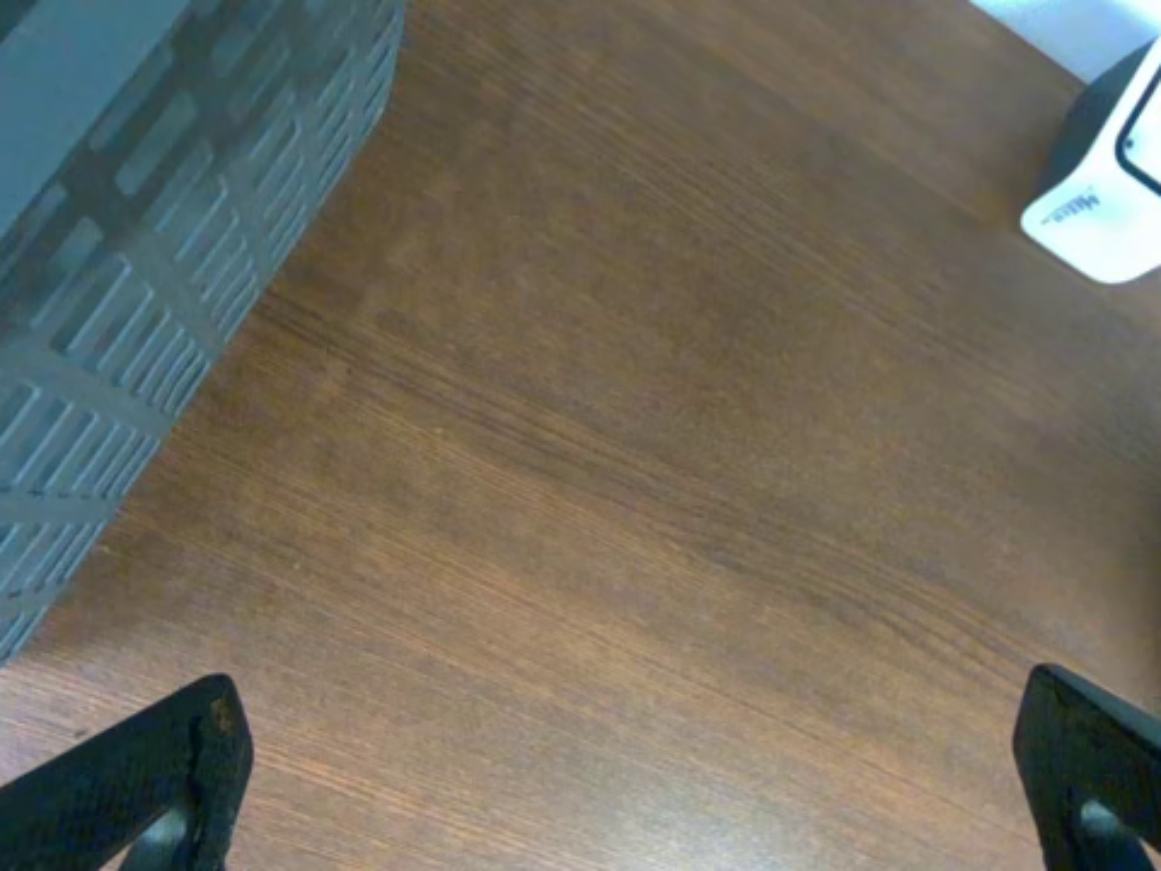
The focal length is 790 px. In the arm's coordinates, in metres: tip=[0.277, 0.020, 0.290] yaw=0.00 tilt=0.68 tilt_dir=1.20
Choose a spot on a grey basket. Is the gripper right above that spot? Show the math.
Grey basket: at (100, 180)
Where the gripper would land: (461, 609)
Offset right in the image ≈ -0.092 m
Offset up in the image ≈ 0.095 m
Image right, in the arm's axes = (cos(yaw), sin(yaw)) = (cos(0.00), sin(0.00)) = (1.000, 0.000)
Image up, in the arm's axes = (-sin(yaw), cos(yaw)) = (0.000, 1.000)
Move = offset right * image right + offset up * image up = -0.092 * (1.000, 0.000) + 0.095 * (0.000, 1.000) = (-0.092, 0.095) m
Goal = tip + move = (0.277, 0.020) + (-0.092, 0.095) = (0.185, 0.115) m
Length of the move = sqrt((-0.092)^2 + 0.095^2) = 0.132 m
Lined up (within 0.02 m)? 0.132 >= 0.02, so no
